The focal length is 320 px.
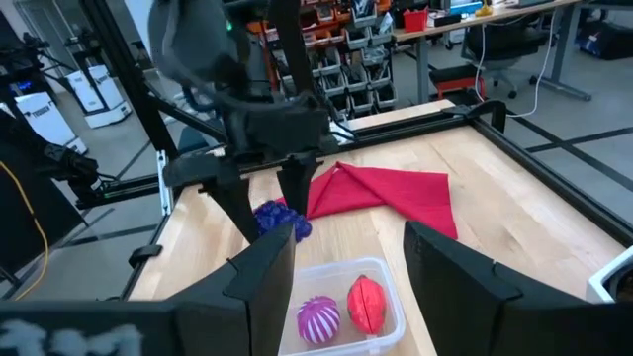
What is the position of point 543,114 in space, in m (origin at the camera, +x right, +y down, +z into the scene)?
(1.873, -0.534, 2.602)

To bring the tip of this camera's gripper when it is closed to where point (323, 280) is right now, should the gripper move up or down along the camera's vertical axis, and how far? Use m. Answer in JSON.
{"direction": "down", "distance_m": 0.125}

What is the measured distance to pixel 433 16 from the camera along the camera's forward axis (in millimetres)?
2375

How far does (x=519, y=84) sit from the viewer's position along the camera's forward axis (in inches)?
127.18

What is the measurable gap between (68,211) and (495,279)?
306.3 centimetres

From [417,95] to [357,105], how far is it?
0.887m

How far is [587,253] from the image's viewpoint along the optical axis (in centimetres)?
41.6

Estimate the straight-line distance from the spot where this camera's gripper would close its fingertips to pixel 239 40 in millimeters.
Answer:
210

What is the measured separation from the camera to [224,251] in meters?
0.563

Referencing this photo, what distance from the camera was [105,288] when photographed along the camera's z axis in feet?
5.964

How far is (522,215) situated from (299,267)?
0.363 metres

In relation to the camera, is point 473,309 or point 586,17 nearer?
point 473,309

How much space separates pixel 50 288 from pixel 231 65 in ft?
7.907

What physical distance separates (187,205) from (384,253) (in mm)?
471

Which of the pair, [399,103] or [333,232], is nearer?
[333,232]

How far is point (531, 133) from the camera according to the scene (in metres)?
2.369

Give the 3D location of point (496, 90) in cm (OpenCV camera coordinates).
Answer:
(181.4, -89.7, 320.1)

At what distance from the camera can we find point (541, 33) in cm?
283.8

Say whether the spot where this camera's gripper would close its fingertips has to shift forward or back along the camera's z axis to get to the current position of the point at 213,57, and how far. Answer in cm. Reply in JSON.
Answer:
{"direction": "forward", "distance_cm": 12.5}

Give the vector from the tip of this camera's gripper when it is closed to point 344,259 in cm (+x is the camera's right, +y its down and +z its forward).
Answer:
(3.1, 10.8, 38.5)

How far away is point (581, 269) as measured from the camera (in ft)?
1.310

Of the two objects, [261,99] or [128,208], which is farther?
[128,208]

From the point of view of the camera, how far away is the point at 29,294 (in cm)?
191.9

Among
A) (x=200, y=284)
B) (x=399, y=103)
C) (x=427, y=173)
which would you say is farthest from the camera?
(x=399, y=103)

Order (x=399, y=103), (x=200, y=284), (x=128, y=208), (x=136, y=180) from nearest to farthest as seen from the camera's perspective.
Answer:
(x=200, y=284) < (x=136, y=180) < (x=128, y=208) < (x=399, y=103)

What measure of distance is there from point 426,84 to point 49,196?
128.85 inches

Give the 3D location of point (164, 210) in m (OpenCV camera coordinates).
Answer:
(-0.346, 0.071, 0.712)
